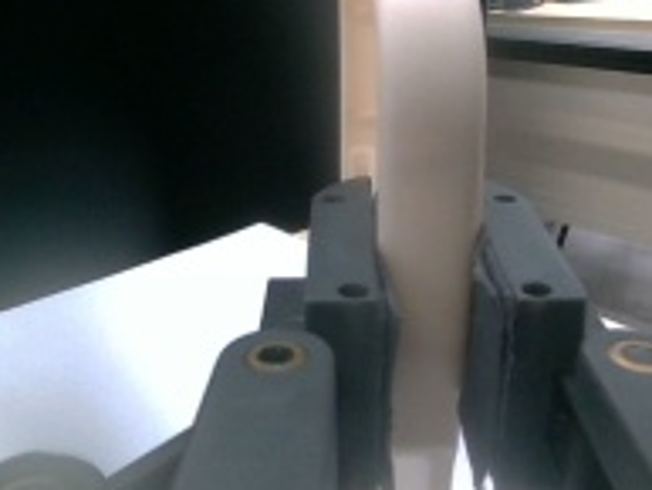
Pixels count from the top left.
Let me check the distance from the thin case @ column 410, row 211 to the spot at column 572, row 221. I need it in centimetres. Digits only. 176.3
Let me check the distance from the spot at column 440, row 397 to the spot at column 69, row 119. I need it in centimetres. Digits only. 143.8
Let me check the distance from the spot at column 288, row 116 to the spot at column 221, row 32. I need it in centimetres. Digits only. 26.0
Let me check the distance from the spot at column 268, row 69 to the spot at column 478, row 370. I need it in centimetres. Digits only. 163.3
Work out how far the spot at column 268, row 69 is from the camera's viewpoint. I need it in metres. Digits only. 1.653
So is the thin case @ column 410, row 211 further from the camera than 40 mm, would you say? Yes
